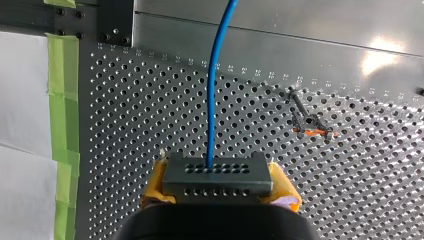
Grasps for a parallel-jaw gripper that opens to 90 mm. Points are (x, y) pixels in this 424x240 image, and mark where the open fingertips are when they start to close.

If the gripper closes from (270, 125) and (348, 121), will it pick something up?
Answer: Yes

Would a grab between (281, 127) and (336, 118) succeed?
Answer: Yes

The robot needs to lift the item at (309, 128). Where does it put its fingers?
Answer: [[308, 138], [309, 111]]

